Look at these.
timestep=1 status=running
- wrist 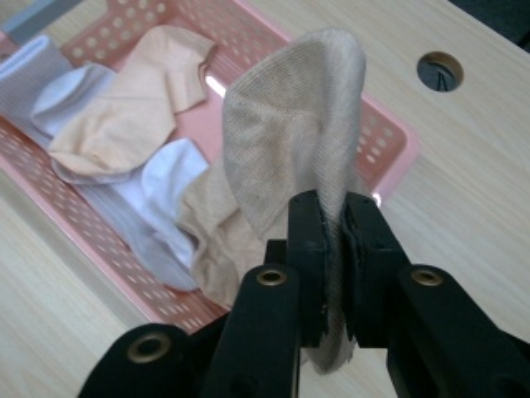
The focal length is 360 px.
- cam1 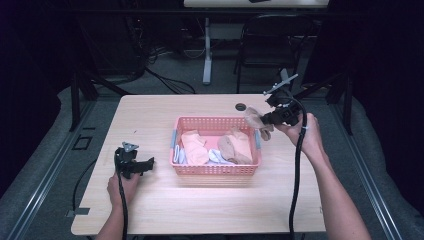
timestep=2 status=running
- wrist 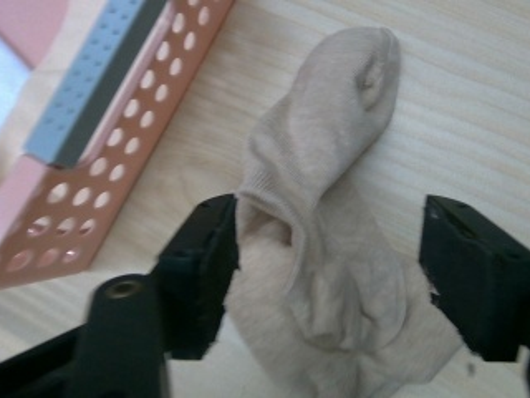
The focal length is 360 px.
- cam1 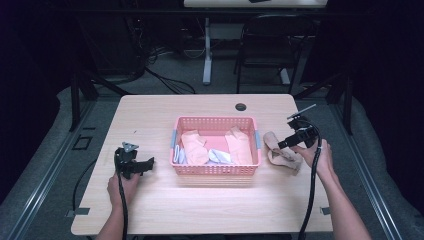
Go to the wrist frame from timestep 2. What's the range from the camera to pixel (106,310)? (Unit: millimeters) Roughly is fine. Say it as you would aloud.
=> Sixty-three millimetres
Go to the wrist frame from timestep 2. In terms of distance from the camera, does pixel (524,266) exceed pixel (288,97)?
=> No
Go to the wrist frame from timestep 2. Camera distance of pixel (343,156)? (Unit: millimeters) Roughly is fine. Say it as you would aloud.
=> One hundred sixty-two millimetres
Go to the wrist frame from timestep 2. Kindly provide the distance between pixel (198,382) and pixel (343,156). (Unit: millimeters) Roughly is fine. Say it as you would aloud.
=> One hundred thirty-five millimetres
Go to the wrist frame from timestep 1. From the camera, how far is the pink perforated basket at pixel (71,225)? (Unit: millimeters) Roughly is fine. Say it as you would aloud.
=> Two hundred forty-four millimetres
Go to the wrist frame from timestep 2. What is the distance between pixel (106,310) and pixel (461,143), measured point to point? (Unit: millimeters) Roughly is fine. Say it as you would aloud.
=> One hundred seventy-nine millimetres
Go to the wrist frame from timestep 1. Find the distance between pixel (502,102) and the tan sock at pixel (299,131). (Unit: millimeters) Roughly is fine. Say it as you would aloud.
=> Three hundred sixteen millimetres
